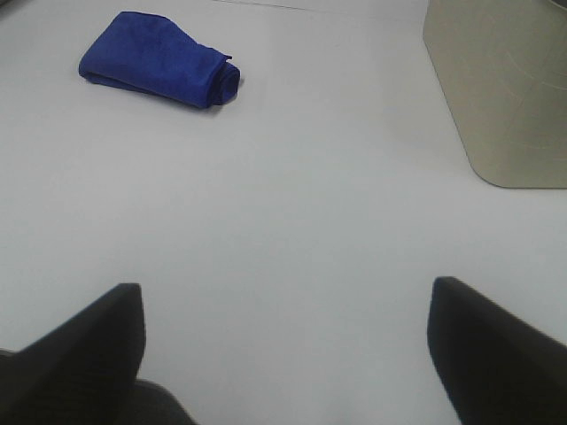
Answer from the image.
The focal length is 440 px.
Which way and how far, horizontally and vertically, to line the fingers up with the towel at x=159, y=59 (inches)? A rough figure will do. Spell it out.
left: five inches, up: two inches

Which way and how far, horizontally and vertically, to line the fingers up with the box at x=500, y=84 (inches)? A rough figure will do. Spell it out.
right: seven inches, up: one inch

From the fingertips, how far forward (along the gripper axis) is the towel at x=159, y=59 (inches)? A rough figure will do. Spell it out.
sixteen inches

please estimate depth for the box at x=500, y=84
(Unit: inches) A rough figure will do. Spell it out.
fourteen inches

